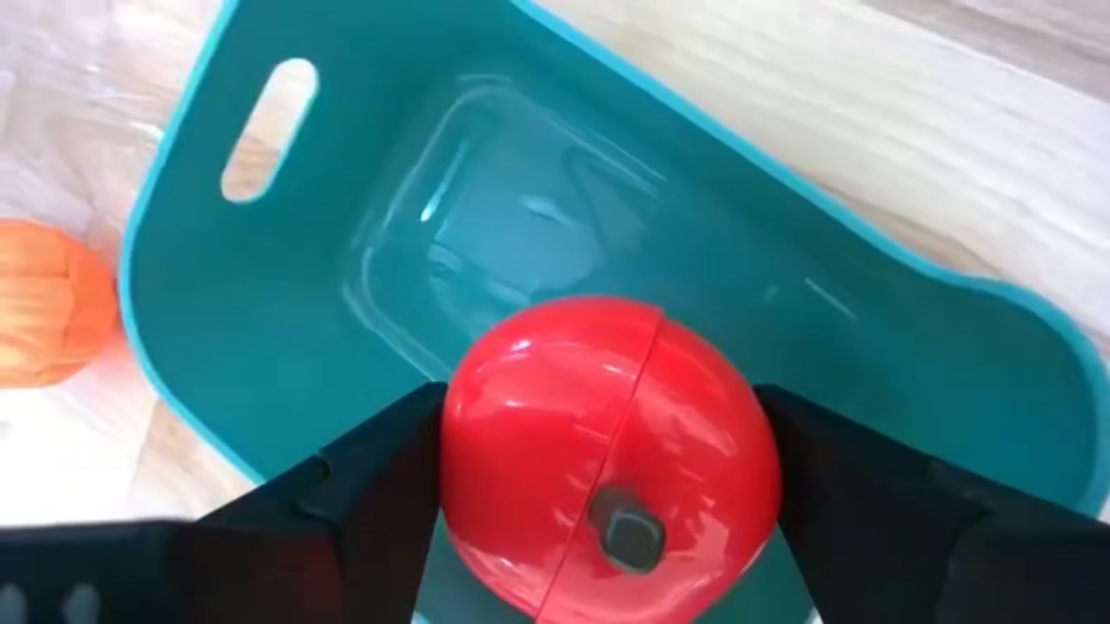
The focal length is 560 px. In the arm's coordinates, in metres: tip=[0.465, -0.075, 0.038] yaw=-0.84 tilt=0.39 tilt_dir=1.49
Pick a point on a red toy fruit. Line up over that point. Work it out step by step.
Red toy fruit: pixel (611, 458)
Spot straight below the gripper: (611, 416)
Error right in the image: about 0.006 m
Error up in the image: about 0.002 m
Image right, in the arm's axes = (cos(yaw), sin(yaw)) = (cos(-0.84), sin(-0.84)) = (0.667, -0.745)
Image up, in the arm's axes = (-sin(yaw), cos(yaw)) = (0.745, 0.667)
Move = error right * image right + error up * image up = 0.006 * (0.667, -0.745) + 0.002 * (0.745, 0.667) = (0.005, -0.003) m
Goal = tip + move = (0.465, -0.075) + (0.005, -0.003) = (0.470, -0.078) m
Length of the move = sqrt(0.005^2 + (-0.003)^2) = 0.006 m
Already lined up (within 0.02 m)? 0.006 < 0.02, so yes
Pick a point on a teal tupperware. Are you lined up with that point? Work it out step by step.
Teal tupperware: pixel (503, 179)
Spot straight below the gripper: (611, 416)
Error right in the image: about -0.033 m
Error up in the image: about 0.052 m
Image right, in the arm's axes = (cos(yaw), sin(yaw)) = (cos(-0.84), sin(-0.84)) = (0.667, -0.745)
Image up, in the arm's axes = (-sin(yaw), cos(yaw)) = (0.745, 0.667)
Move = error right * image right + error up * image up = -0.033 * (0.667, -0.745) + 0.052 * (0.745, 0.667) = (0.017, 0.059) m
Goal = tip + move = (0.465, -0.075) + (0.017, 0.059) = (0.482, -0.016) m
Length of the move = sqrt(0.017^2 + 0.059^2) = 0.061 m
Lined up (within 0.02 m)? 0.061 >= 0.02, so no
